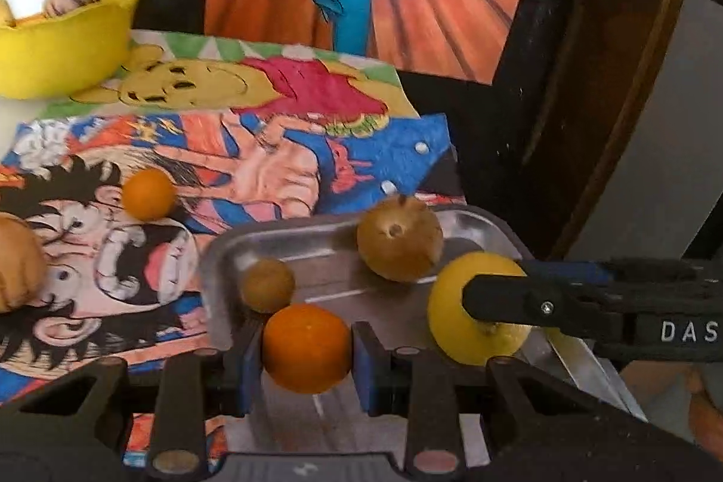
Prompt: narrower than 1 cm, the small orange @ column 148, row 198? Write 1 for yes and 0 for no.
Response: 0

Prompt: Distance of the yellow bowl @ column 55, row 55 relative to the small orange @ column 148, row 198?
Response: Roughly 20.3 cm.

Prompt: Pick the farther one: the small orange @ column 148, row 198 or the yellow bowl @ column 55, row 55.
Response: Probably the yellow bowl.

